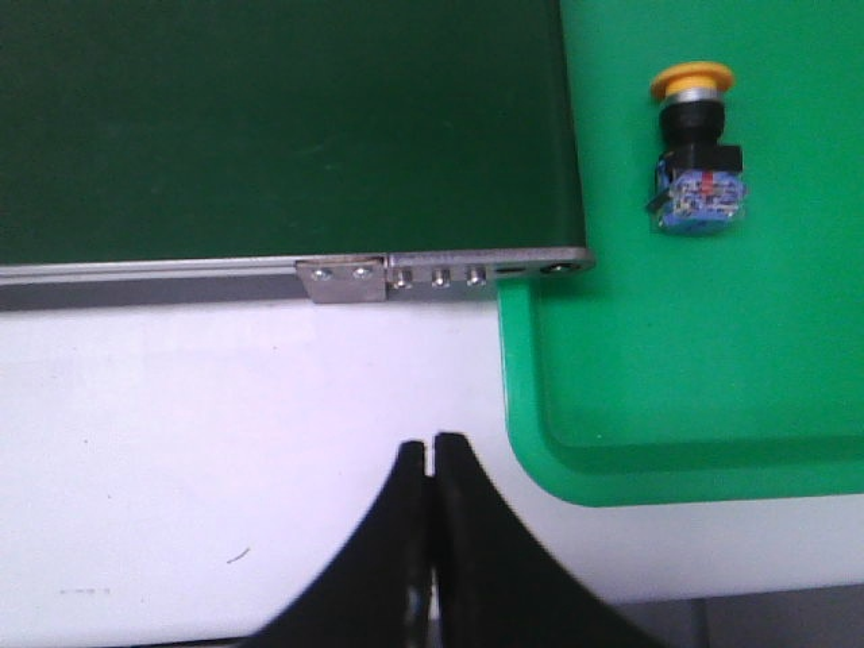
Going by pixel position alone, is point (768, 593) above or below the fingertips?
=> Below
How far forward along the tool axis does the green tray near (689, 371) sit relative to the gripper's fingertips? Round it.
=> 19 centimetres
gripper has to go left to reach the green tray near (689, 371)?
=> No
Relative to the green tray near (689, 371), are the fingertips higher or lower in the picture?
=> Lower
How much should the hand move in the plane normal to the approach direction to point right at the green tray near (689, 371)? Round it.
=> Right 12 centimetres; down 7 centimetres
